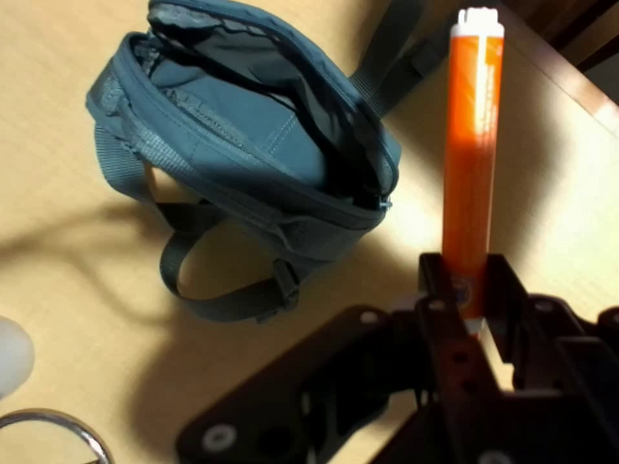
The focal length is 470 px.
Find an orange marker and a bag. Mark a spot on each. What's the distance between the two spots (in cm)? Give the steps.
Orange marker: pixel (476, 40), depth ≈ 14.4 cm
Bag: pixel (224, 104), depth ≈ 39.6 cm
Offset across the image ≈ 16.5 cm
Depth offset = 39.6 − 14.4 = 25.2 cm
Distance = √(offset across the image² + depth offset²) = √(16.5² + 25.2²) = 30.1 cm
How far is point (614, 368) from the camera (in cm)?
9.4
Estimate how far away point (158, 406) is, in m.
0.420
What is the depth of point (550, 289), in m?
0.405
